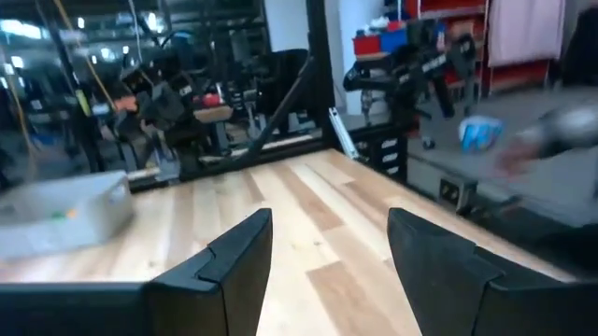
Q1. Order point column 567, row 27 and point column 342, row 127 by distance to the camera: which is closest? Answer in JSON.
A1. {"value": "point column 342, row 127"}

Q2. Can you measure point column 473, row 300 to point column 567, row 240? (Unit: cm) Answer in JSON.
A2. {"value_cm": 34.1}

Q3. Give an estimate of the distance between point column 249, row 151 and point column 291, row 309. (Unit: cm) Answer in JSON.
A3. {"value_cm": 41.7}

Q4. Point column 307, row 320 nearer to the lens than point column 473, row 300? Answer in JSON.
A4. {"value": false}

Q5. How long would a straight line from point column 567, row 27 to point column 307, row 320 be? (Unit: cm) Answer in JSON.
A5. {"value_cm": 402.8}

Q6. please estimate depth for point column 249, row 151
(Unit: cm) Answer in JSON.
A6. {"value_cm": 64.1}

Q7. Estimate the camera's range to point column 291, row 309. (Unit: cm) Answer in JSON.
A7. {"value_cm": 27.3}

